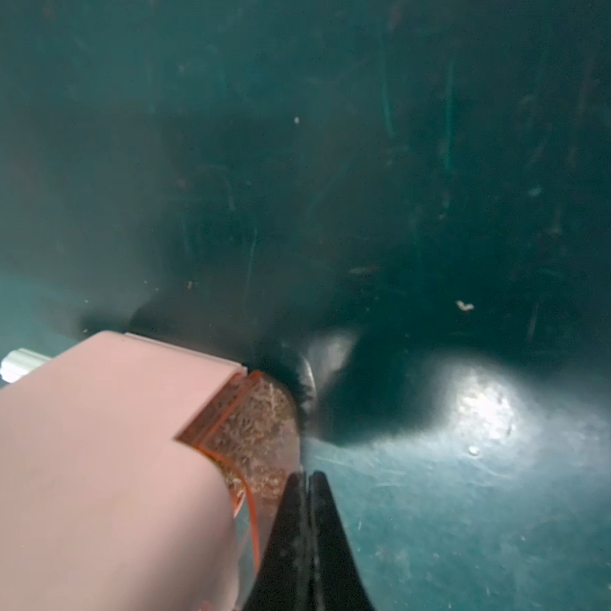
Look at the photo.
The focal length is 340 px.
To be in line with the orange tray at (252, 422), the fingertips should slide 11 millimeters to the left.
